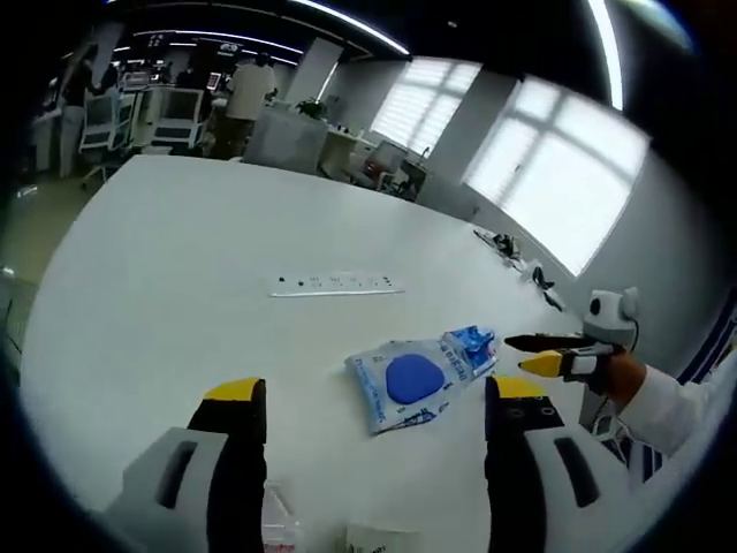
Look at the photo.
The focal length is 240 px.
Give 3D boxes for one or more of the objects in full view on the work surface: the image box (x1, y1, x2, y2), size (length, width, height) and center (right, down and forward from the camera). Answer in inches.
1. blue wet wipes pack: [345, 327, 496, 434]; [13.3, 5.0, 1.1]; [4.9, 5.9, 14.7] in

